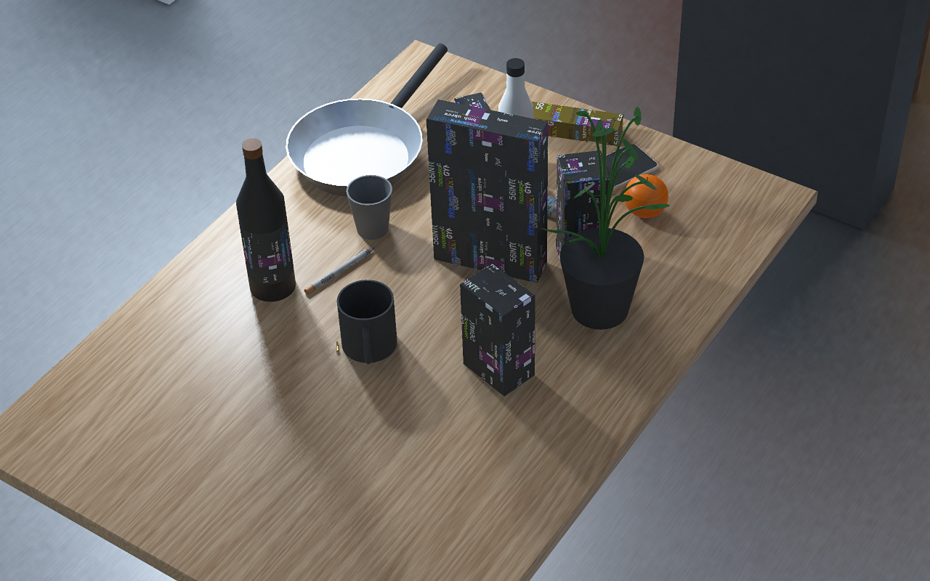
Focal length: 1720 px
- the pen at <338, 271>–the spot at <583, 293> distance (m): 0.43
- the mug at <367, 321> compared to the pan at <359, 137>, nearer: mug
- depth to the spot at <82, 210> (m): 4.29
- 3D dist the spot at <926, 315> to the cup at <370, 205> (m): 1.67
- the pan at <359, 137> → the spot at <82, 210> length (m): 1.44
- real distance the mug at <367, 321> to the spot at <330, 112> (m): 0.60
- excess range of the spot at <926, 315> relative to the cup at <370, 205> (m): 1.13
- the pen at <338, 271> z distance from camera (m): 2.83
